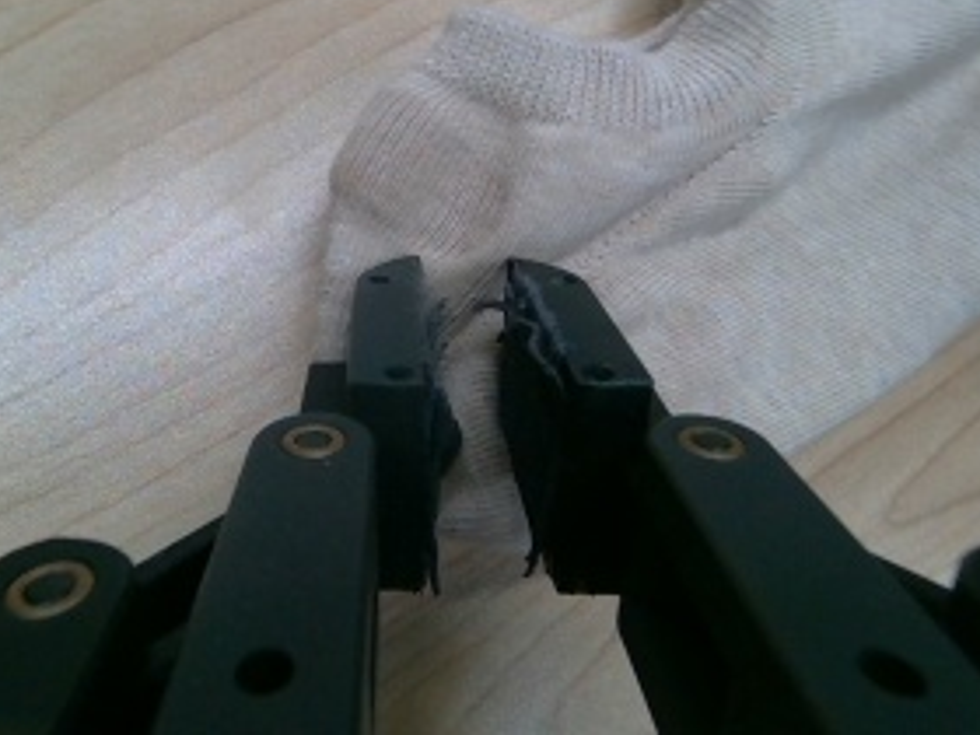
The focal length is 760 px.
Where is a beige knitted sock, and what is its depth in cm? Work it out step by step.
Pixel: (806, 169)
Endpoints: (662, 25), (830, 426)
Size in the image = √((830 - 662)² + (426 - 25)²) = 435 px
True size ≈ 6.0 cm
Distance = focal length × true size / size in the image = 760 × 6.0 / 435 = 10.5 cm
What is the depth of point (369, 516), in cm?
6.2
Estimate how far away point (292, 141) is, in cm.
11.7
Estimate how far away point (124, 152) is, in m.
0.112
